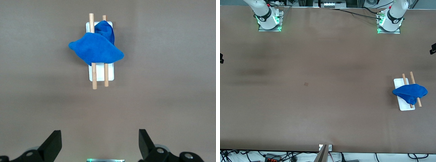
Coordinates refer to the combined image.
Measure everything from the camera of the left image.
[request] which direction should the robot hand go, and how much, to face the towel at (95, 49) straight on
1: left by 0.03 m / up by 0.14 m
2: left by 0.03 m / down by 0.14 m
3: right by 0.03 m / down by 0.14 m
4: right by 0.03 m / up by 0.14 m
[reply] 1
[request] Determine the lateral and vertical displacement of the end effector required to align it with the rack at (94, 75) in the gripper's own frame.
1: right by 0.04 m / up by 0.06 m
2: right by 0.04 m / down by 0.06 m
3: left by 0.04 m / up by 0.06 m
4: left by 0.04 m / down by 0.06 m
[reply] 3
[request] How far in front of the tool tip does the towel at (95, 49) sit along the approach axis, ignoring sideways offset?
1: 1.56 m
2: 0.46 m
3: 0.85 m
4: 0.25 m
[reply] 4
[request] Along the gripper's pointing direction, how far is the fingertip plane from the rack at (94, 75)?
1: 0.53 m
2: 1.00 m
3: 0.28 m
4: 1.89 m
[reply] 3
